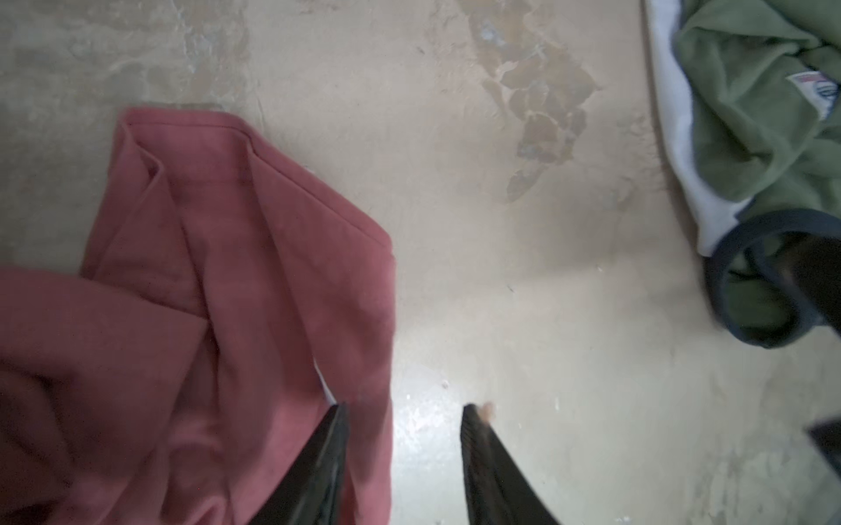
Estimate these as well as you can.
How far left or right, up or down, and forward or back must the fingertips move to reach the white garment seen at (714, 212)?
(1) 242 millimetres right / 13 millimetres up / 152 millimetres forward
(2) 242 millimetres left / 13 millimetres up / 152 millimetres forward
1
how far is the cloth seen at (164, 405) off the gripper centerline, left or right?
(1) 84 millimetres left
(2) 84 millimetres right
1
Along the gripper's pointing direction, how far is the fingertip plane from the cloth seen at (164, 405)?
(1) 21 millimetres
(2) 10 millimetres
2
